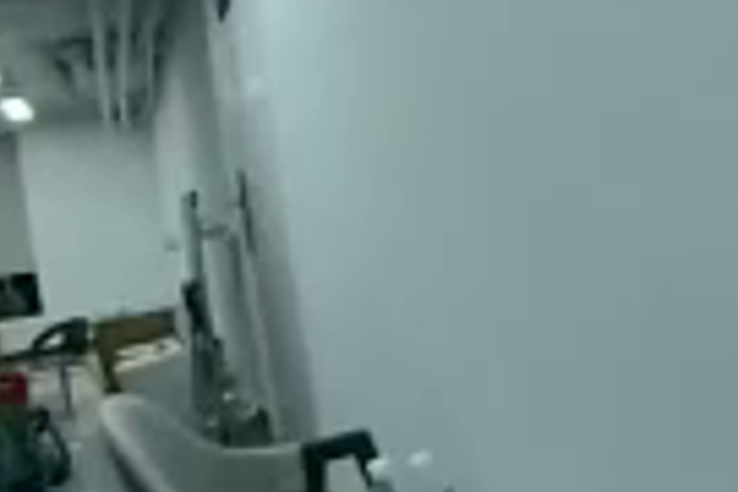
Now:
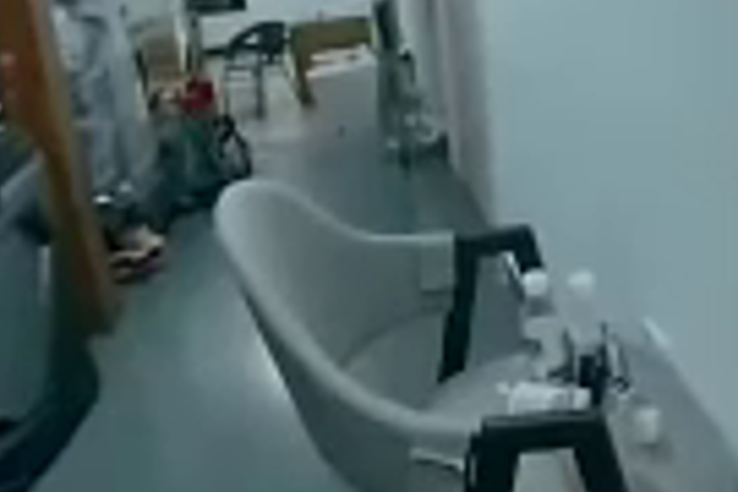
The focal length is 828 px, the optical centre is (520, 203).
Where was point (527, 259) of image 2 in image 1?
[367, 455]
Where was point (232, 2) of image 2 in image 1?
[28, 307]
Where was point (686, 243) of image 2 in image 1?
[501, 420]
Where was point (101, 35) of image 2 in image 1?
out of view
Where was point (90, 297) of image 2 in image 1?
out of view
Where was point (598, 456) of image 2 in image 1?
out of view
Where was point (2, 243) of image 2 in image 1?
out of view
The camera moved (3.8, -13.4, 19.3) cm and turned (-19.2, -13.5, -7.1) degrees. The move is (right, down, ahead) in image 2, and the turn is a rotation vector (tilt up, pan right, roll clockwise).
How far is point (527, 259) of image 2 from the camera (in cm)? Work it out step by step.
Match in image 1: (367, 455)
Lens distortion: too large to triangulate
Depth ≈ 122.2 cm
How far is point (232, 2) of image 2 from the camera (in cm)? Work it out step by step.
Match in image 1: (28, 307)
Lens distortion: too large to triangulate
Depth ≈ 456.4 cm
